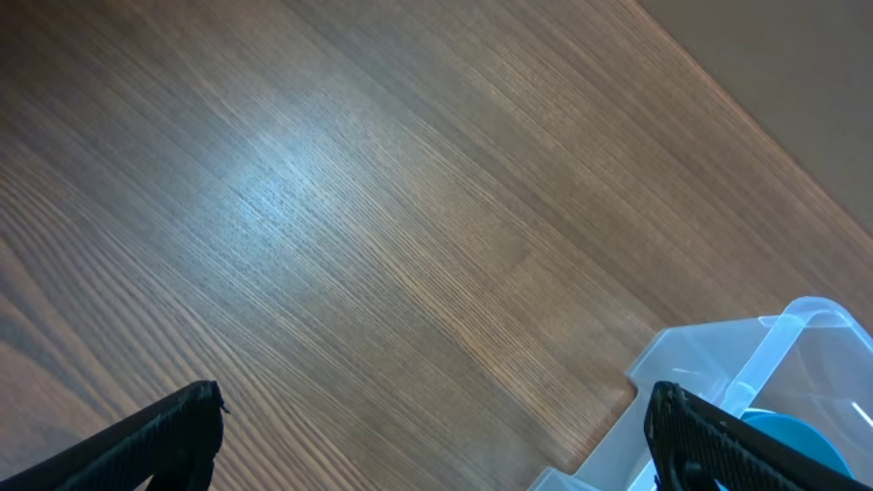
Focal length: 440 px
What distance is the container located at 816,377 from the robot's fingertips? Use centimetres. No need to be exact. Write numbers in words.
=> thirty-five centimetres
